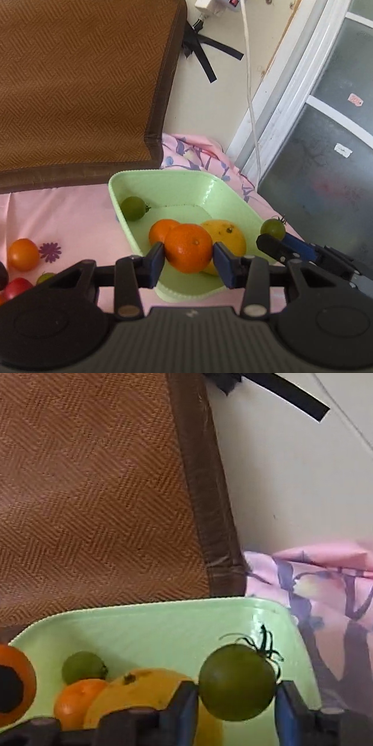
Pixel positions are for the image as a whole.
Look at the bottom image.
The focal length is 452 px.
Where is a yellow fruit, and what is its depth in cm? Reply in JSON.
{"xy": [148, 689], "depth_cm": 18.0}
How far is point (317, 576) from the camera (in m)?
0.420
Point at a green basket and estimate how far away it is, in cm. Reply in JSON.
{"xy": [286, 621], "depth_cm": 25.8}
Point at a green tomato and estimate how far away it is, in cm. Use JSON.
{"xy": [237, 682], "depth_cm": 13.9}
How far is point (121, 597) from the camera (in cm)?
42.9
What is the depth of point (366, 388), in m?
0.416
